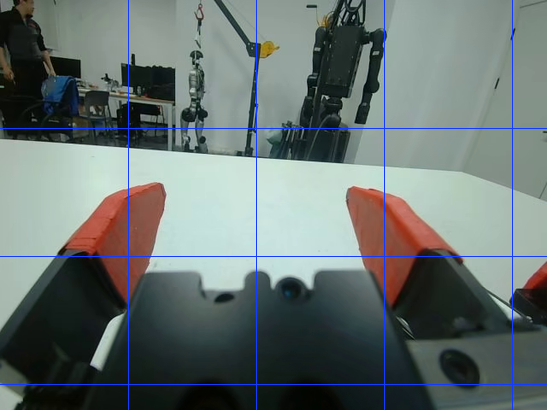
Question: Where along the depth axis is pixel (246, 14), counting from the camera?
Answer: Roughly 2.11 meters.

